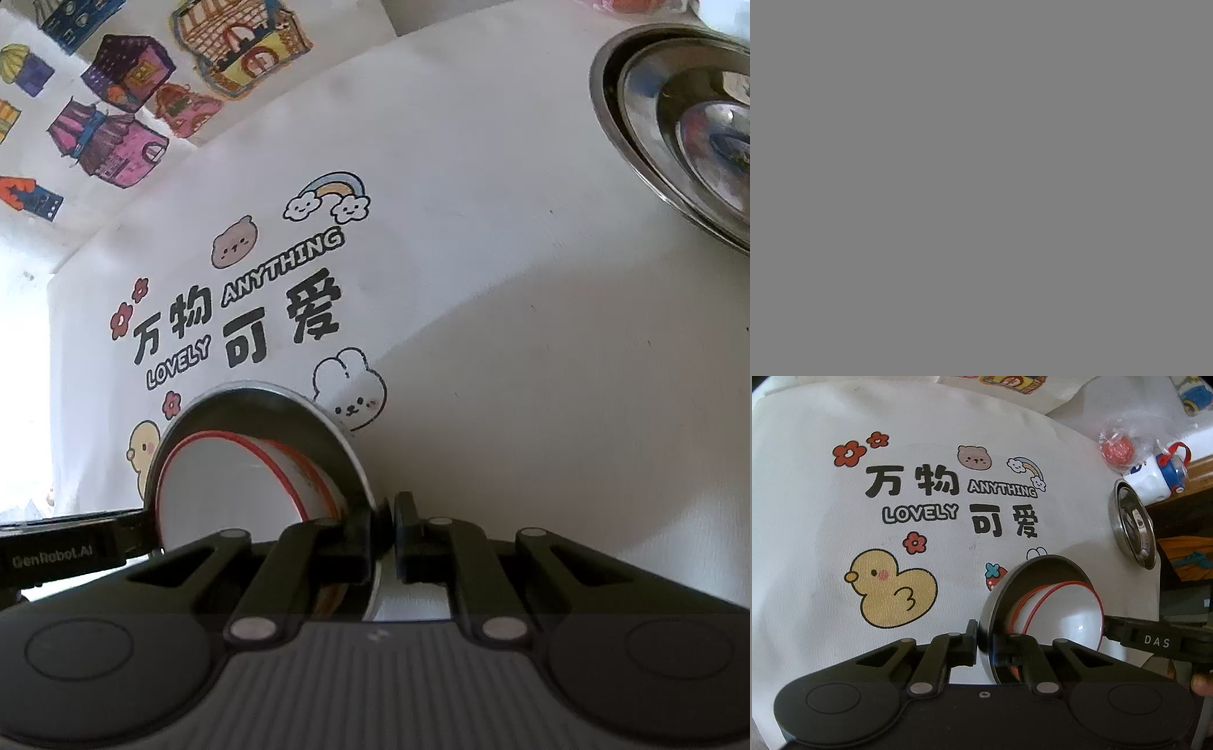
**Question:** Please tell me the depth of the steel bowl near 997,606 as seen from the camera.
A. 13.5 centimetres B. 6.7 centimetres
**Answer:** A

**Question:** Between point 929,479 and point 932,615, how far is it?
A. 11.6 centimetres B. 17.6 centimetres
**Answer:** A

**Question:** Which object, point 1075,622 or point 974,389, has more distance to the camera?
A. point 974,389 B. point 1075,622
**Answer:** A

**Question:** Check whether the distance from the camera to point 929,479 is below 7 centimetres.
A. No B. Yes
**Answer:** A

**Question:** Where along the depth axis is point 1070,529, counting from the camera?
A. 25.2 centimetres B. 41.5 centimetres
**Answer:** A

